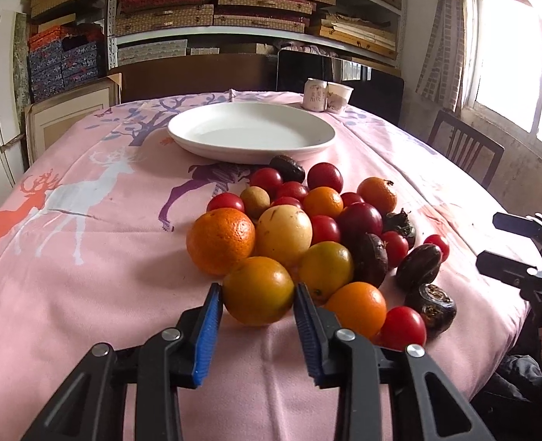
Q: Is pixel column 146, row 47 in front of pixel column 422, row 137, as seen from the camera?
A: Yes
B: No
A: A
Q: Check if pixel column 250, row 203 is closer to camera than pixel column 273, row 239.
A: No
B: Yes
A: A
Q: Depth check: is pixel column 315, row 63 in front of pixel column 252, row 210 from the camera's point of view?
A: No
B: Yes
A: A
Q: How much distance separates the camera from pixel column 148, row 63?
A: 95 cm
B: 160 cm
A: A
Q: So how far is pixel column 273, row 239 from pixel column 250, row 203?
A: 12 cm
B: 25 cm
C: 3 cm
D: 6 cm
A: D
